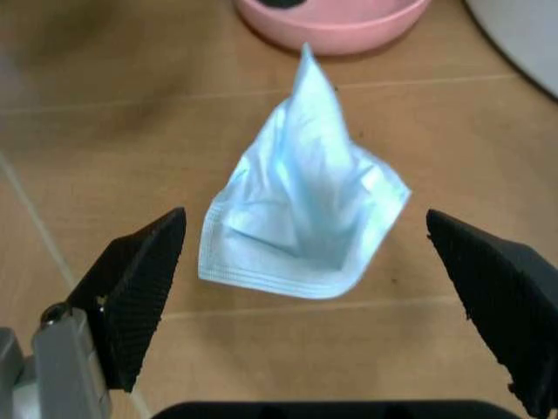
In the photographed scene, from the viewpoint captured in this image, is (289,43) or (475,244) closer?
(475,244)

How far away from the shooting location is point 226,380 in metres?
0.146

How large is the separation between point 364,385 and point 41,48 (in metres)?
0.338

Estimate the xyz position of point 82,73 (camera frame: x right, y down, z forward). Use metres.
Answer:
(-0.170, -0.091, 0.244)

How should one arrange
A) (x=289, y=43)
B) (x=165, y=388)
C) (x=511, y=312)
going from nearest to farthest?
1. (x=511, y=312)
2. (x=165, y=388)
3. (x=289, y=43)

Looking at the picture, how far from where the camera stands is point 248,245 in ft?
0.539

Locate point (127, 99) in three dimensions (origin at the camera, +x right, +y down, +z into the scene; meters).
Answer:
(-0.122, -0.069, 0.230)

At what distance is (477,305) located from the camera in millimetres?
91

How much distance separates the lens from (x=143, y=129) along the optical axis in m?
0.217

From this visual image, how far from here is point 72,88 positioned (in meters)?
0.237

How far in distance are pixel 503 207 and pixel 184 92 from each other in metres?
0.237

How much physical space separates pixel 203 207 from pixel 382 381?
0.129 meters

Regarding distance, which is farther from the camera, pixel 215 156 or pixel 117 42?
pixel 117 42

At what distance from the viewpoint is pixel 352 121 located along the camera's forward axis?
20.8 cm

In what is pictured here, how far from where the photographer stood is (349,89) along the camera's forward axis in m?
0.220

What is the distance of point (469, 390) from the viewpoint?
0.460 feet

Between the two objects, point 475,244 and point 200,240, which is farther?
point 200,240

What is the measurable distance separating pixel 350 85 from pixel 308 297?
0.133 m

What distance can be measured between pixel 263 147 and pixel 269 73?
0.093 m

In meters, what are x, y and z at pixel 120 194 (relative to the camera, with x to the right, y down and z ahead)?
(-0.107, -0.009, 0.192)

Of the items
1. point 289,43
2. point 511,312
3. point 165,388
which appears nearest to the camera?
point 511,312

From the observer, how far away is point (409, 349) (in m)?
0.148

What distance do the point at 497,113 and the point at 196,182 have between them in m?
0.220
